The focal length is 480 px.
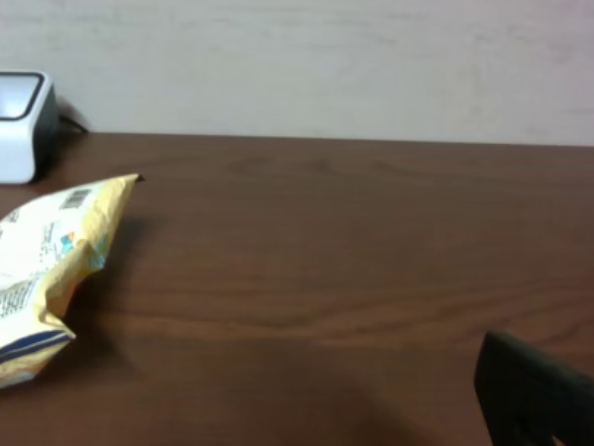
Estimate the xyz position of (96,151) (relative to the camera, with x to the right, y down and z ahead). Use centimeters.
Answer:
(-23.7, -8.4, 53.2)

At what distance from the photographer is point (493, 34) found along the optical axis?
57.0cm

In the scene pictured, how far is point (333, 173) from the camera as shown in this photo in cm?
53.5

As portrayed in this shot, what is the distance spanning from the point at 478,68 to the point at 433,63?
54 millimetres

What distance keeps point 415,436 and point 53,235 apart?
0.254m

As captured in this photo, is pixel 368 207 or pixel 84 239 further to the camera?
pixel 368 207

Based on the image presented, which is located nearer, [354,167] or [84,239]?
[84,239]

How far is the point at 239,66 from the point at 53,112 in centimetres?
22.2

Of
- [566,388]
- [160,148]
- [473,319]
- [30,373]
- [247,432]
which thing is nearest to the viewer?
[566,388]

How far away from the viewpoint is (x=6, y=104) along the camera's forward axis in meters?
0.448

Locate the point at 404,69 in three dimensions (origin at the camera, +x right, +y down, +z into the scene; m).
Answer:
(0.123, -0.181, 0.579)

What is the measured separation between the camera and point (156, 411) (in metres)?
0.266

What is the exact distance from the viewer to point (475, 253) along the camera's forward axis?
1.430ft

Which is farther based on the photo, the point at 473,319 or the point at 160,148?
the point at 160,148

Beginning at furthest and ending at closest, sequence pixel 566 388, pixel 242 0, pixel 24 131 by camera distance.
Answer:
1. pixel 242 0
2. pixel 24 131
3. pixel 566 388

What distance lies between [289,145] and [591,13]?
36.0 centimetres

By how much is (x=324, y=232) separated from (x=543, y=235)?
20.0 cm

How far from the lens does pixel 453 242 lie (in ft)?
1.462

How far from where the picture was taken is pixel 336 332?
0.337 metres

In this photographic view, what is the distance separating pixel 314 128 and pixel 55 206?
364mm

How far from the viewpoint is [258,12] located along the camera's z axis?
0.526 metres

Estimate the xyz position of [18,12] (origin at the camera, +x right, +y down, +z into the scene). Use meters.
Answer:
(-0.317, -0.241, 0.492)

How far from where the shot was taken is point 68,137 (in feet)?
1.838
